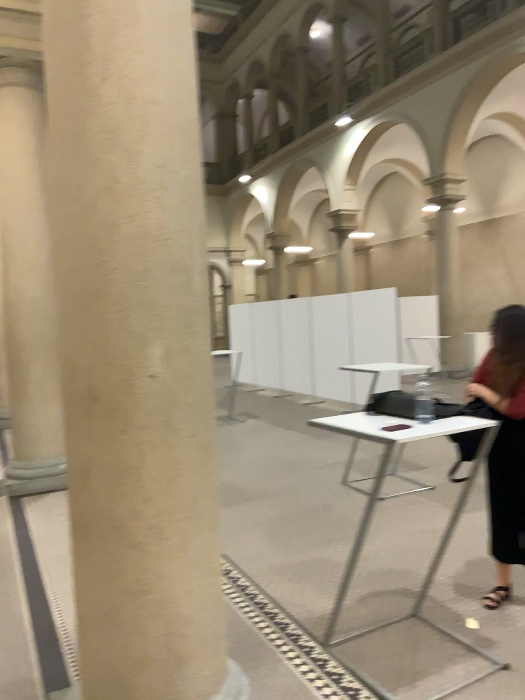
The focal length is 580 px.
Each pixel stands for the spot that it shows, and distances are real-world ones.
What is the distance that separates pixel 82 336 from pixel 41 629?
1968mm

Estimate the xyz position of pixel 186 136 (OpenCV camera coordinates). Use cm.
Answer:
(-24, -65, 185)

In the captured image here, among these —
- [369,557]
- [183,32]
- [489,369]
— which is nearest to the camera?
[183,32]

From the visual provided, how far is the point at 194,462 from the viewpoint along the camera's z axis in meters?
1.93

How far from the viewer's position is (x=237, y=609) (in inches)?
121

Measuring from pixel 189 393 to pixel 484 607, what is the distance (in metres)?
2.20

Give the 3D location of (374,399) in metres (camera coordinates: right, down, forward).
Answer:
(0.56, 0.28, 2.91)

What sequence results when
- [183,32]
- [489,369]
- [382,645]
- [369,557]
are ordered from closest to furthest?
[183,32], [382,645], [489,369], [369,557]

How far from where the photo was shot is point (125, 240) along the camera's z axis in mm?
1860

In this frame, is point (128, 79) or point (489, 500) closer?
point (128, 79)

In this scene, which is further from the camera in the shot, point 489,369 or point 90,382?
point 489,369

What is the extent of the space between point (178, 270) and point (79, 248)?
0.32m

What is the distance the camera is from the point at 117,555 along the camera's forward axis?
1896mm

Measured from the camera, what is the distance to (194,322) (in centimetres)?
188

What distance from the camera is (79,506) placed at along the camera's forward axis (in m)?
1.89

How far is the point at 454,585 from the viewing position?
3.30 m

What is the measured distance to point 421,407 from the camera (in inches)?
109

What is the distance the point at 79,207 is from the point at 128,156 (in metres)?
0.23

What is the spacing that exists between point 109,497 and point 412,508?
3325 mm

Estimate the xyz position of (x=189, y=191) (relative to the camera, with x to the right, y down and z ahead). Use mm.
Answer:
(-229, -476, 1843)

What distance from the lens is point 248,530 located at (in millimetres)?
4309

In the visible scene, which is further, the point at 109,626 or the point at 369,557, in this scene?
the point at 369,557

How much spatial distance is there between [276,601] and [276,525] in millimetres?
1189
